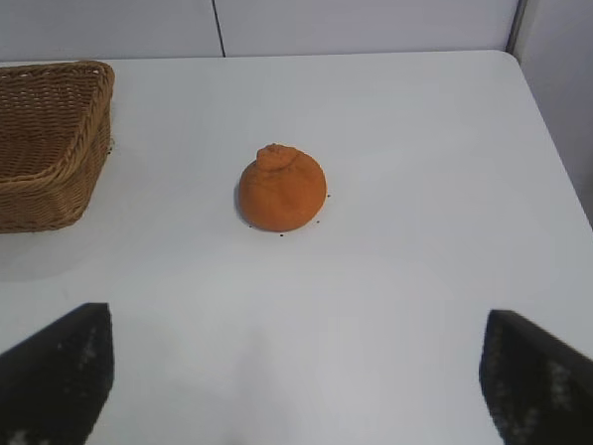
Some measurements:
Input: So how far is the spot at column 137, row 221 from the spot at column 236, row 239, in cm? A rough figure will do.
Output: About 10 centimetres apart.
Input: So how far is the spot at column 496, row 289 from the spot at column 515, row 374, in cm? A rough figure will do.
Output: About 35 centimetres apart.
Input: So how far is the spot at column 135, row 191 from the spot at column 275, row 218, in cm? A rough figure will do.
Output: About 16 centimetres apart.
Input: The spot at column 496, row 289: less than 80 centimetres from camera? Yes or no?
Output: Yes.
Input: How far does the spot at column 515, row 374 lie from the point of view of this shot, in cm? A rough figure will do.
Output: The camera is 11 centimetres from the spot at column 515, row 374.
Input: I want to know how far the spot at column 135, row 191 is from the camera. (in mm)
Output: Roughly 528 millimetres.
